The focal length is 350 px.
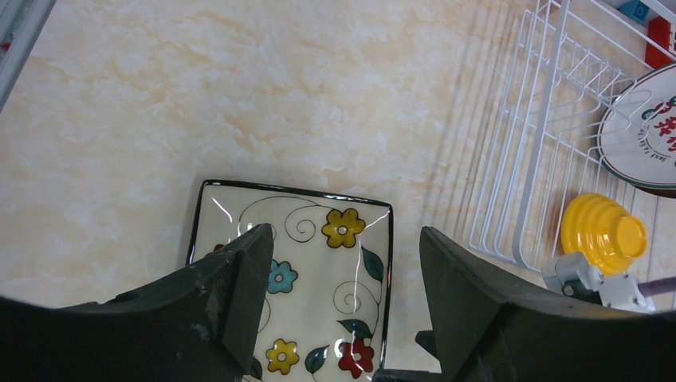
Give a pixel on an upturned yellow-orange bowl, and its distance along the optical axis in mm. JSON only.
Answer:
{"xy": [603, 232], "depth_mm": 445}

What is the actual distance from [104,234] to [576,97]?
67.1 centimetres

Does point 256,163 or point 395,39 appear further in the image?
point 395,39

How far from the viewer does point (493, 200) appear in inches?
18.48

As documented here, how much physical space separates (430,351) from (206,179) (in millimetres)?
283

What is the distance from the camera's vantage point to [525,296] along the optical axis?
76 mm

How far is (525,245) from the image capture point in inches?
18.90

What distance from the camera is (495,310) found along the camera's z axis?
0.073m

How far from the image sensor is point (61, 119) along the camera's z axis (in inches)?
12.78

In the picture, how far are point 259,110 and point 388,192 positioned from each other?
7.07 inches

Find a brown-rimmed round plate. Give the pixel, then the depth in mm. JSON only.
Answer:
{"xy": [646, 128], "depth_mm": 497}

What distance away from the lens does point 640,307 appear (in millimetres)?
190

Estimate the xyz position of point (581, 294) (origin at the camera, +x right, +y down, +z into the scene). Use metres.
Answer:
(0.144, 0.063, 0.207)

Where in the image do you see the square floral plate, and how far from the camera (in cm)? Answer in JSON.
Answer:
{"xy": [319, 263], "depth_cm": 37.9}

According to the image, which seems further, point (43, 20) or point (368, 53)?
point (368, 53)

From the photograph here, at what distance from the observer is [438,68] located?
0.470 m

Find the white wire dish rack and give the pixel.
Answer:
[542, 119]

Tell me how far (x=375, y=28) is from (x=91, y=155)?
1.168ft

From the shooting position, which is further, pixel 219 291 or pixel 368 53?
pixel 368 53

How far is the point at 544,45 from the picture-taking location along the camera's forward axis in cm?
53.8

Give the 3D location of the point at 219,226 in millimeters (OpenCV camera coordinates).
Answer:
(-125, 36, 348)
